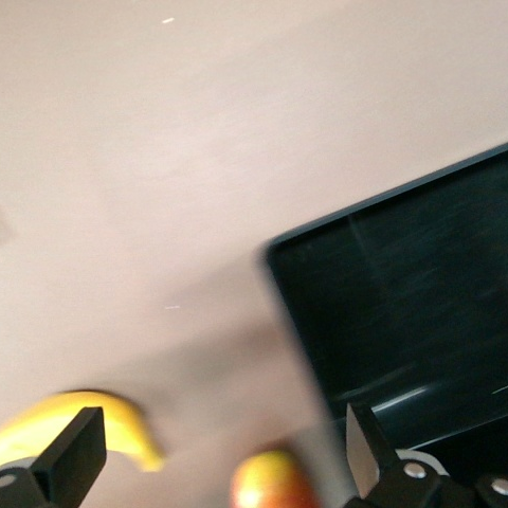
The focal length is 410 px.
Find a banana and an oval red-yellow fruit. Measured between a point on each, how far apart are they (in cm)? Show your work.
Banana: pixel (23, 438), depth: about 32.9 cm
Oval red-yellow fruit: pixel (270, 481), depth: about 32.5 cm
Offset across the image: about 20.2 cm
Depth offset = 32.9 - 32.5 = 0.4 cm
Straight-line distance = sqrt(offset across the image^2 + depth offset^2) = sqrt(20.2^2 + 0.4^2) = 20.2 cm
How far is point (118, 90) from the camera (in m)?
0.322
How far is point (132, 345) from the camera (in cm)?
35.2
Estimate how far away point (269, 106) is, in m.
0.323
